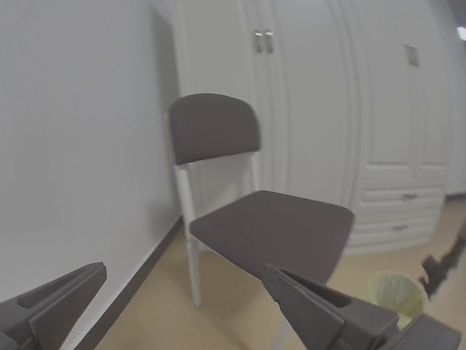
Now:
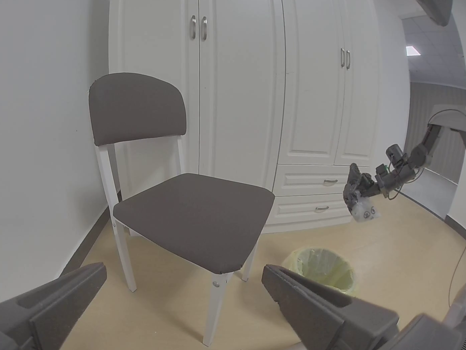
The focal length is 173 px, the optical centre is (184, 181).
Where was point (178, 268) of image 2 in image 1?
[246, 287]
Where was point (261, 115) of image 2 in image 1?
[335, 125]
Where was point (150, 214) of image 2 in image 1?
[228, 233]
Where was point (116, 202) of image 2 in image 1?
[193, 219]
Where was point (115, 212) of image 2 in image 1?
[191, 228]
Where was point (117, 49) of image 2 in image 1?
[184, 71]
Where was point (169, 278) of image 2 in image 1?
[236, 297]
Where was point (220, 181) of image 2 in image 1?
[297, 199]
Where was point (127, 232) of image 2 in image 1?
[198, 247]
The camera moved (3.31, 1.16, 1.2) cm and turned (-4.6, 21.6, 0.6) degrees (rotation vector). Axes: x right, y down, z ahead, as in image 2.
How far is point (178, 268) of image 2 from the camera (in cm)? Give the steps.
Match in image 1: (246, 287)
Lens distortion: too large to triangulate
Depth ≈ 77.5 cm
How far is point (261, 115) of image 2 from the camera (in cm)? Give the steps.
Match in image 1: (335, 125)
Lens distortion: too large to triangulate
Depth ≈ 72.6 cm
